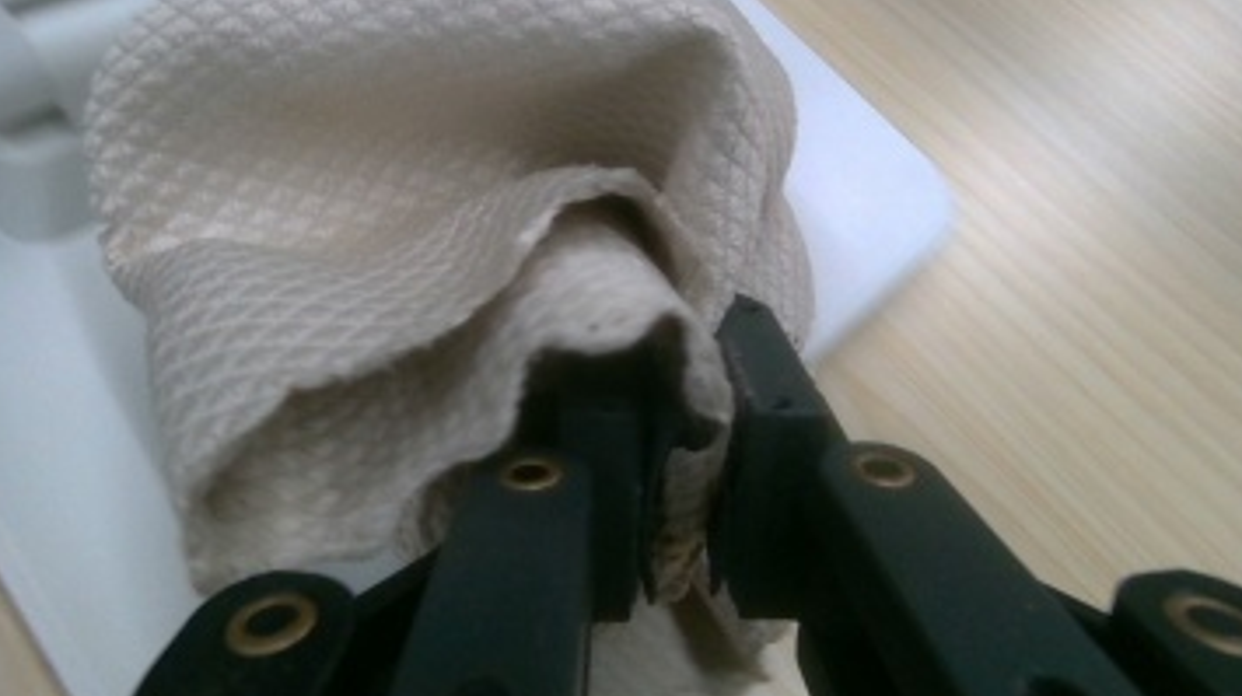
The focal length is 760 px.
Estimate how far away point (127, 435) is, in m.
0.102
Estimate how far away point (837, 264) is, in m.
0.144
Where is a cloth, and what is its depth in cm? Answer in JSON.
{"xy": [442, 124], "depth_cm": 8.6}
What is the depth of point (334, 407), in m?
0.083
